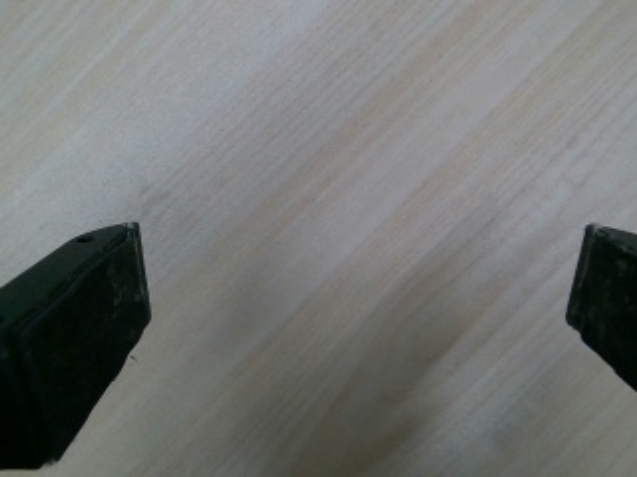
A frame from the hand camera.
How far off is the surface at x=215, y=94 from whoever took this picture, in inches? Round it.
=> 5
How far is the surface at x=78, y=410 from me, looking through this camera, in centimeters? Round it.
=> 7
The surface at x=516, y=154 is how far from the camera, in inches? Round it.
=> 5
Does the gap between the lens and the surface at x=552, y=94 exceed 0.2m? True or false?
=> false
